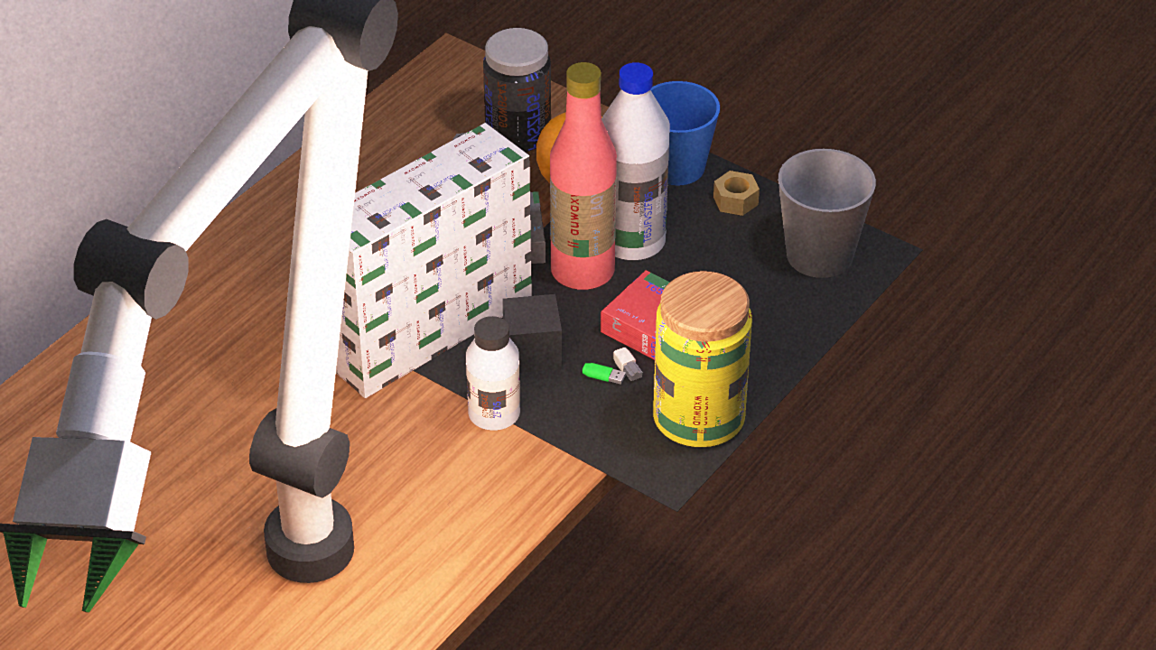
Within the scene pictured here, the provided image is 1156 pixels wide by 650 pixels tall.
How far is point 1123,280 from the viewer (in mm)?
3358

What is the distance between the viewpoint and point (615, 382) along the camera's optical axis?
7.199 feet

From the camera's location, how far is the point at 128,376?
5.625 ft

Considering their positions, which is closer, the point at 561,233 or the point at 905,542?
the point at 561,233

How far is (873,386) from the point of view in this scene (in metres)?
3.209

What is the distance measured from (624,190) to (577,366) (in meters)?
0.173

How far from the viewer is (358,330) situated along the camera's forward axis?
83.68 inches

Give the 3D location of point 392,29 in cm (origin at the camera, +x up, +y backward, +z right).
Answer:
(21.7, -180.7, -13.6)

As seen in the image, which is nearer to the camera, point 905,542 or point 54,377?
point 54,377

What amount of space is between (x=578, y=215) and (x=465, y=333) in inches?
5.85

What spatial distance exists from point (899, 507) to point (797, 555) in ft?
0.504

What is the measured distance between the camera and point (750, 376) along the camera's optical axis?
7.235 feet

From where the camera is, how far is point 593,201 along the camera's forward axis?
2.214m

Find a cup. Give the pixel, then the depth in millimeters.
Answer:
(687,127), 2414 millimeters

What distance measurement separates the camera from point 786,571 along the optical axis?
9.782 feet

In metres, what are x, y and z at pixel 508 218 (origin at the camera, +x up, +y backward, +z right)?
(0.095, -2.183, -0.062)

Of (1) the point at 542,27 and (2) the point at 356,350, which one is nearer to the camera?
(2) the point at 356,350

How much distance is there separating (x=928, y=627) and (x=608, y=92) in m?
1.084
